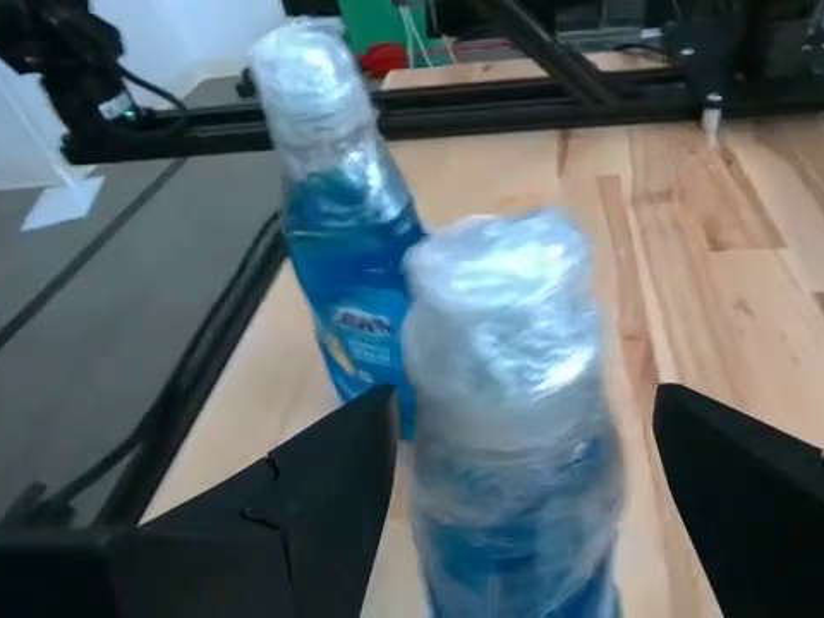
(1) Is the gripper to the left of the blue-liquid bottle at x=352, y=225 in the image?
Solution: no
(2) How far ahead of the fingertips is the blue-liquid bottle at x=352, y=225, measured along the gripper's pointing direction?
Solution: 8.6 centimeters
